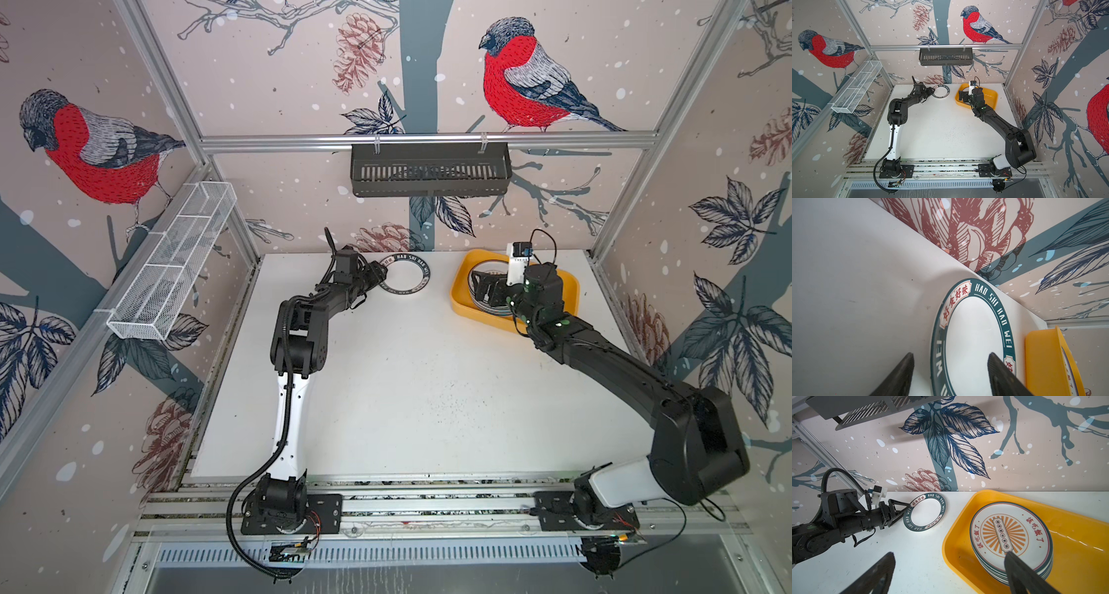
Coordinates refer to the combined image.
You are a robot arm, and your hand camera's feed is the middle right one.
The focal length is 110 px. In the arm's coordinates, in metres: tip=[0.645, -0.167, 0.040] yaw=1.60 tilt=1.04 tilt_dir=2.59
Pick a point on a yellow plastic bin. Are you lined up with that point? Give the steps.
Yellow plastic bin: pixel (1040, 361)
Spot straight below the gripper: (939, 357)
Gap right in the picture ≈ 0.254 m
Gap up in the picture ≈ -0.031 m
Picture right, in the arm's axes = (cos(yaw), sin(yaw)) = (cos(1.60), sin(1.60)) = (-0.029, 1.000)
Picture up, in the arm's axes = (-sin(yaw), cos(yaw)) = (-1.000, -0.029)
Move = gap right * picture right + gap up * picture up = 0.254 * (-0.029, 1.000) + (-0.031) * (-1.000, -0.029) = (0.024, 0.255) m
Target = tip + move = (0.645, -0.167) + (0.024, 0.255) = (0.669, 0.088) m
Length of the move = sqrt(0.024^2 + 0.255^2) = 0.256 m
Lined up (within 0.02 m)? 0.256 >= 0.02, so no
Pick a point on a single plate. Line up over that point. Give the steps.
Single plate: pixel (972, 328)
Spot straight below the gripper: (939, 357)
Gap right in the picture ≈ 0.061 m
Gap up in the picture ≈ 0.026 m
Picture right, in the arm's axes = (cos(yaw), sin(yaw)) = (cos(1.60), sin(1.60)) = (-0.029, 1.000)
Picture up, in the arm's axes = (-sin(yaw), cos(yaw)) = (-1.000, -0.029)
Move = gap right * picture right + gap up * picture up = 0.061 * (-0.029, 1.000) + 0.026 * (-1.000, -0.029) = (-0.028, 0.060) m
Target = tip + move = (0.645, -0.167) + (-0.028, 0.060) = (0.617, -0.107) m
Length of the move = sqrt((-0.028)^2 + 0.060^2) = 0.066 m
Already lined up (within 0.02 m)? 0.066 >= 0.02, so no
